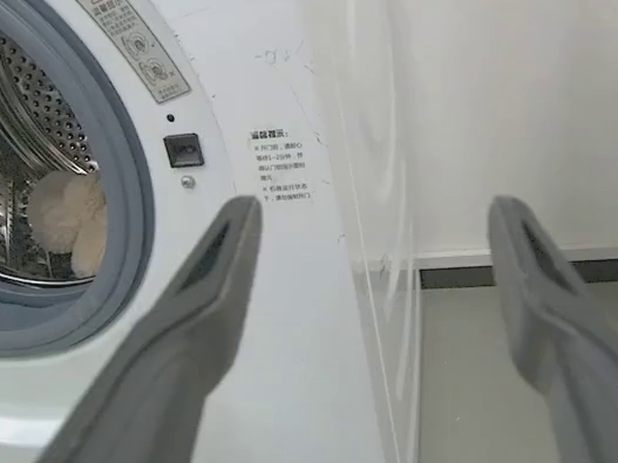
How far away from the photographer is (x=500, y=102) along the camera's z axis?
31.96 inches

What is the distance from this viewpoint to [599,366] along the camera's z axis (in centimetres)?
7.7

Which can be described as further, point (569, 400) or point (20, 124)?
point (20, 124)

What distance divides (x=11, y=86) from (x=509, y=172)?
27.13 inches

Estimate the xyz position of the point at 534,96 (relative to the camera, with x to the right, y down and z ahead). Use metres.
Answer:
(0.326, -0.195, 0.795)

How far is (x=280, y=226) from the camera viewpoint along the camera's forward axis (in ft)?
1.22

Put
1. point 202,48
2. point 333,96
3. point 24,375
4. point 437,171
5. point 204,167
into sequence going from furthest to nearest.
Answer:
point 437,171 → point 24,375 → point 204,167 → point 333,96 → point 202,48

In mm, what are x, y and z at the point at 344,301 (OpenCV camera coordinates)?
(24, 47, 393)

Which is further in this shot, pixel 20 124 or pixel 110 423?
pixel 20 124

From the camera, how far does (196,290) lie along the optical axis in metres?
0.09

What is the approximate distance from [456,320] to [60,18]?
743 millimetres

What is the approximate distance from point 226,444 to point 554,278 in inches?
17.29

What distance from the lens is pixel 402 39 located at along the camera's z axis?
797 mm

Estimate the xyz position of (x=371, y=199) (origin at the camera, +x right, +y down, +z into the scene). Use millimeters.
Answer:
(52, -27, 479)

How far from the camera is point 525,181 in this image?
86.1cm

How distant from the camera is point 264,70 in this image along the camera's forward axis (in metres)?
0.32

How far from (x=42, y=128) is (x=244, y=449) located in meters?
0.48

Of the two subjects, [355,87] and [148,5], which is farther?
[355,87]

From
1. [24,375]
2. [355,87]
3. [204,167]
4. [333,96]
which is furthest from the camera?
[24,375]

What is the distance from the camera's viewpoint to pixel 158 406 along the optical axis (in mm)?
74

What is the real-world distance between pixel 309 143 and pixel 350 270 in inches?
3.62

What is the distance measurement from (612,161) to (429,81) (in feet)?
0.98

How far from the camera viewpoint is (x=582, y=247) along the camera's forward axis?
0.89 m
